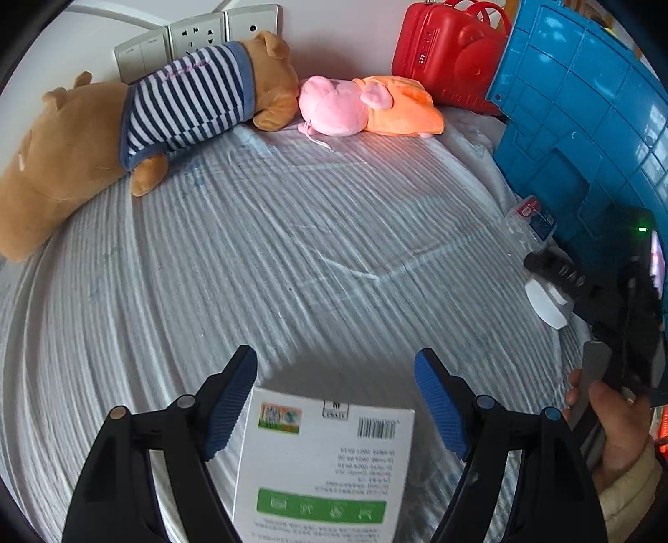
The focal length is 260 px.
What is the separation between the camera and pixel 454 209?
0.252 meters

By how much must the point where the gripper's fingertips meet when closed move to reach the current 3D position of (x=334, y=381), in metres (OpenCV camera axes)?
(0.001, 0.031, 0.031)

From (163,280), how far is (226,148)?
184mm

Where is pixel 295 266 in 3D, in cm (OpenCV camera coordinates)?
(-2.9, -1.2, 19.9)

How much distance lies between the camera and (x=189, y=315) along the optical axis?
171 mm

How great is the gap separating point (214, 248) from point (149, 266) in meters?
0.066

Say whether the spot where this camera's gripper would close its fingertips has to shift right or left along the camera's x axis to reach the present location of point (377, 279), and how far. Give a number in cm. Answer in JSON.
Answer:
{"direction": "right", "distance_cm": 3.5}

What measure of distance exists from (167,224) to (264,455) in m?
0.215

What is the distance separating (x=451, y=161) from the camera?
0.291 meters

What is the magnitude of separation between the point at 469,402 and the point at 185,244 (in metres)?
0.230

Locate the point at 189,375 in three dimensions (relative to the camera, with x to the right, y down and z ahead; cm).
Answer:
(-10.0, 6.6, 15.0)

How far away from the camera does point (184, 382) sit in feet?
0.483

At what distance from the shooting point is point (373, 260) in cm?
20.8

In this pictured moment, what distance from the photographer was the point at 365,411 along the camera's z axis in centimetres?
14.1

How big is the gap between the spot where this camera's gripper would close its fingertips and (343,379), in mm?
45

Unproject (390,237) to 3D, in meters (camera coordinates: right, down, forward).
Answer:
(0.052, -0.040, 0.222)

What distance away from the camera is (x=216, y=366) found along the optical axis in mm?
156

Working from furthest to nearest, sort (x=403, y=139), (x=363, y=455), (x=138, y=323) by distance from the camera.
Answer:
(x=403, y=139) → (x=138, y=323) → (x=363, y=455)

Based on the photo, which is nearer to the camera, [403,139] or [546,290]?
[546,290]

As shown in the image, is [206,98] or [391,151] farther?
[391,151]

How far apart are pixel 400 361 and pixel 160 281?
20.1 centimetres

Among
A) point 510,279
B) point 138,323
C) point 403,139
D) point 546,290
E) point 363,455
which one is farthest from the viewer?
point 403,139

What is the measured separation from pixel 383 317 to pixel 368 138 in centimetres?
24.1

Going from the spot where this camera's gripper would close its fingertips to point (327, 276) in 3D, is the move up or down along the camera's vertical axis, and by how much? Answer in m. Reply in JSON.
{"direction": "up", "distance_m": 0.039}

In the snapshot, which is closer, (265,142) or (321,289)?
(321,289)

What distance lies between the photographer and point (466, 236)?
0.234 metres

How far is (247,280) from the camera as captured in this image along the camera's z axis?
18.8cm
